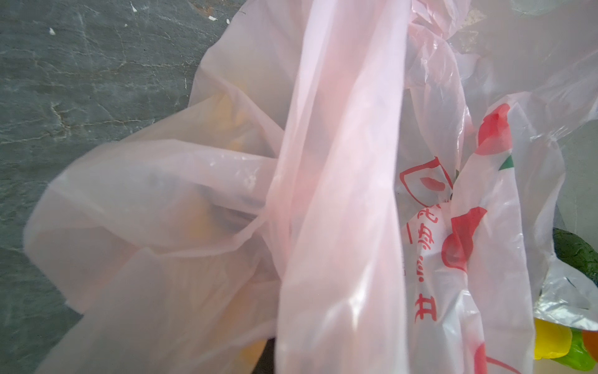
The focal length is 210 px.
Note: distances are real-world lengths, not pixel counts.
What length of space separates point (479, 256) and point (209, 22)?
26.4 cm

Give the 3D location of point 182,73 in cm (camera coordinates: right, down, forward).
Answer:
(-9.3, -7.8, 16.6)

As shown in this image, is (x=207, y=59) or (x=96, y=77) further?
(x=207, y=59)

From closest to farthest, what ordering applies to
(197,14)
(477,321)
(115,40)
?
(477,321), (115,40), (197,14)

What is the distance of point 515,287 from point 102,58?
0.927ft

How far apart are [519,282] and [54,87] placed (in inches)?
11.20

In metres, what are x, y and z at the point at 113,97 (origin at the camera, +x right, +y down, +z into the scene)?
(-0.125, -0.051, 0.140)

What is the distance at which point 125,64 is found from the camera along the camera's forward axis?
0.489 ft

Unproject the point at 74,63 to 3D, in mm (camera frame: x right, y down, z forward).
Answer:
(-146, -69, 135)

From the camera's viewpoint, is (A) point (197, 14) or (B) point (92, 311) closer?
(B) point (92, 311)

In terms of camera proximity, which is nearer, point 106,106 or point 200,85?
point 106,106

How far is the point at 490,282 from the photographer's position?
0.113 metres

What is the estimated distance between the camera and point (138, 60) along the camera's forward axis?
15.4 cm

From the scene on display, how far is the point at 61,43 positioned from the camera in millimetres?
135

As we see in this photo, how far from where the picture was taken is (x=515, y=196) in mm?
121

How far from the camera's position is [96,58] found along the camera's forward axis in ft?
0.464

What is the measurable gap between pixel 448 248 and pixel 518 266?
3.1 cm

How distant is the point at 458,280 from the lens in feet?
0.375

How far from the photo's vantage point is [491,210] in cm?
12.4

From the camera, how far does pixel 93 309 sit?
0.362 feet

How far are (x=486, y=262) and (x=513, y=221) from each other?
0.027 m

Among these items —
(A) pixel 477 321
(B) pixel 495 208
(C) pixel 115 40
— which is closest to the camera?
(A) pixel 477 321

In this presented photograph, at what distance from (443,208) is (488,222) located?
0.024 meters
